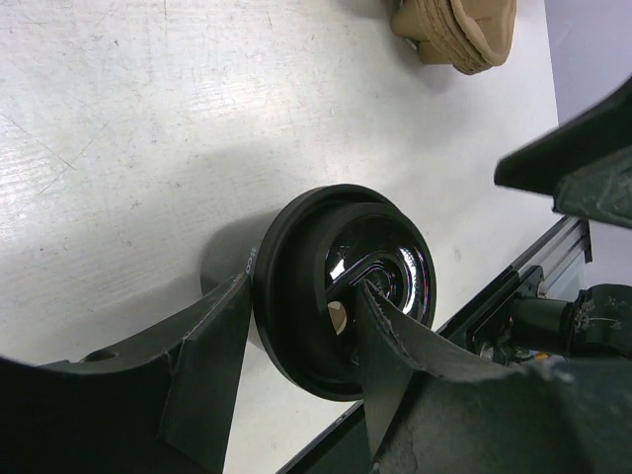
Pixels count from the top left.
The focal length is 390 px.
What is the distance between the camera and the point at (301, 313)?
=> 0.133 m.
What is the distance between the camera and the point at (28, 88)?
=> 0.167 m.
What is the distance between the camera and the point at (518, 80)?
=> 0.485 m.
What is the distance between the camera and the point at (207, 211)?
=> 0.221 m.
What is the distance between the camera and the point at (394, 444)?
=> 0.073 m.
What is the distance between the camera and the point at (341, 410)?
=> 0.290 m.
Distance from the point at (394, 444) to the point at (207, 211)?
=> 0.175 m.
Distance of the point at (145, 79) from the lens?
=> 0.198 m.
